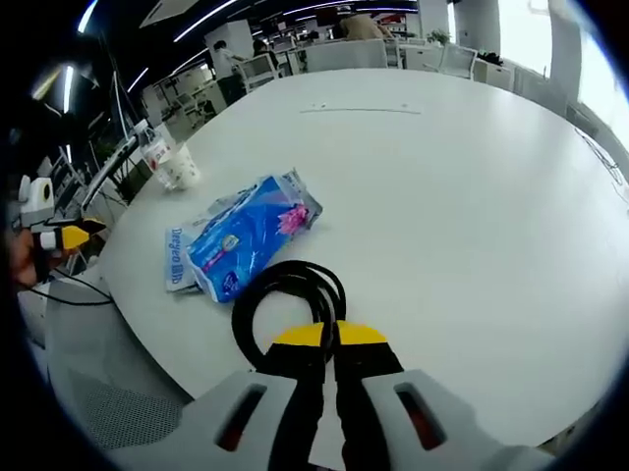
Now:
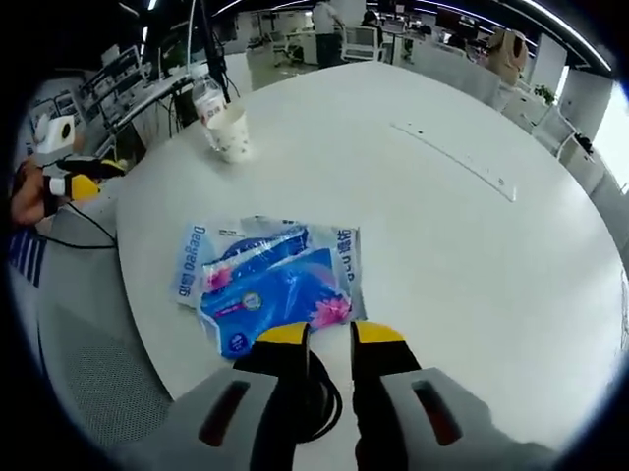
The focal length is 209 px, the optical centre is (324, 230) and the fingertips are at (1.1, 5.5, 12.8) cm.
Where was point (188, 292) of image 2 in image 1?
[180, 279]
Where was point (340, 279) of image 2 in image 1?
[291, 195]
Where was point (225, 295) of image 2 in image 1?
[208, 245]
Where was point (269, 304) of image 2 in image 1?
[245, 237]
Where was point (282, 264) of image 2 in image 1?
[244, 206]
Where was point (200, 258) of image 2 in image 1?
[183, 246]
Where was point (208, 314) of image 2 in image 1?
[198, 265]
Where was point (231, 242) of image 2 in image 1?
[204, 226]
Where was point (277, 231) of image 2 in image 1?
[235, 200]
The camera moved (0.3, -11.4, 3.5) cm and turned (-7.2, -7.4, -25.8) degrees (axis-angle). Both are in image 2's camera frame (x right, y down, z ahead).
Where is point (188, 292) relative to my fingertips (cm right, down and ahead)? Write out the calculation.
Same point in image 1: (180, 279)
Lens distortion: too large to triangulate
Depth by eye ~ 19.0 cm
Right of the camera ~ -15.3 cm
Down from the camera ~ 7.0 cm
From the fingertips = (right, down, depth) - fingertips = (-15.3, 7.0, 19.0) - (1.1, 5.5, 12.8) = (-16.4, 1.5, 6.2) cm
Would closing now pinch that exact spot? no
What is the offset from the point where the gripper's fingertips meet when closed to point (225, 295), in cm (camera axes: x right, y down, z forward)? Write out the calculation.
Same point in image 1: (208, 245)
Lens distortion: too large to triangulate
Depth by eye ~ 16.5 cm
Right of the camera ~ -8.8 cm
Down from the camera ~ 5.9 cm
From the fingertips = (right, down, depth) - fingertips = (-8.8, 5.9, 16.5) - (1.1, 5.5, 12.8) = (-9.9, 0.4, 3.7) cm
Would closing now pinch that exact spot? no
